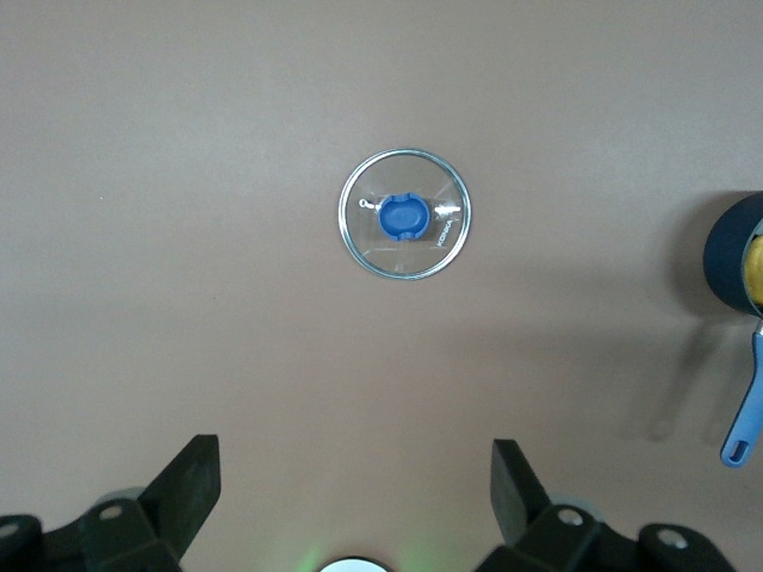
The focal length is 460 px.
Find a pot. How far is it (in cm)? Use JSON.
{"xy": [732, 253], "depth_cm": 53.0}
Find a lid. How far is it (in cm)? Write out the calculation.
Pixel: (405, 215)
Endpoints: (339, 213), (470, 213)
Span in pixels = 470 − 339 = 131 px
Actual span ≈ 17.3 cm
Depth = focal length × actual span ÷ span in pixels = 460 × 17.3 ÷ 131 = 60.7 cm
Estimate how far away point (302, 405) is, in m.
0.667
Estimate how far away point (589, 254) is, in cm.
60.6
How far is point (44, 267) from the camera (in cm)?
65.3
